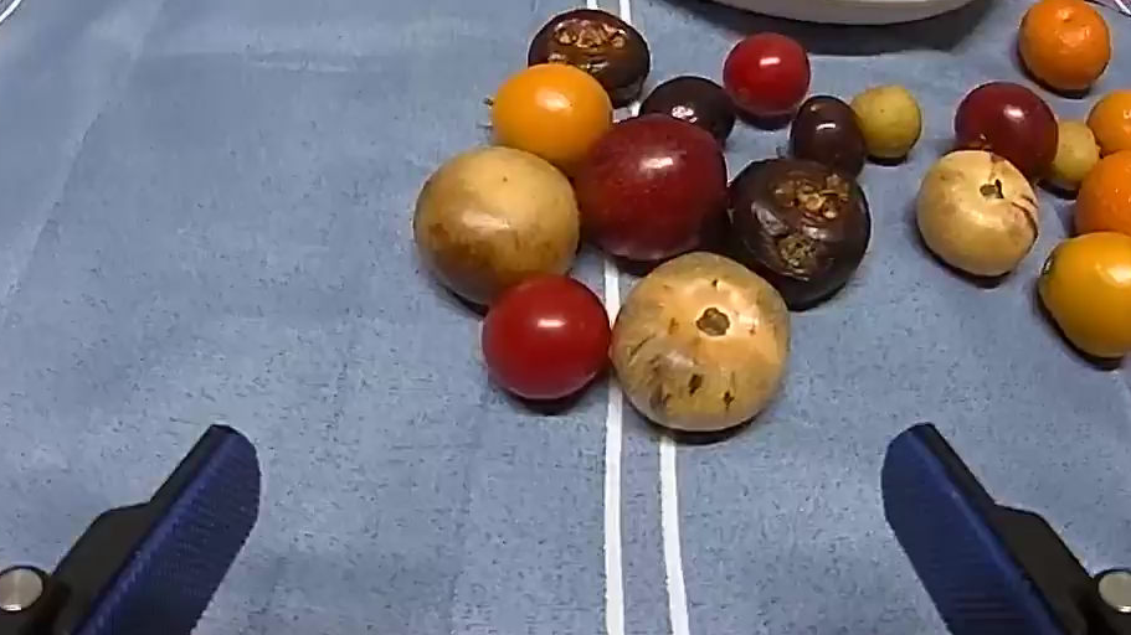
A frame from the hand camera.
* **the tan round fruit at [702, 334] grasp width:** 42mm
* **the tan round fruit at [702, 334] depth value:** 174mm
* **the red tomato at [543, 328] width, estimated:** 30mm
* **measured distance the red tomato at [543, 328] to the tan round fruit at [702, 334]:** 37mm
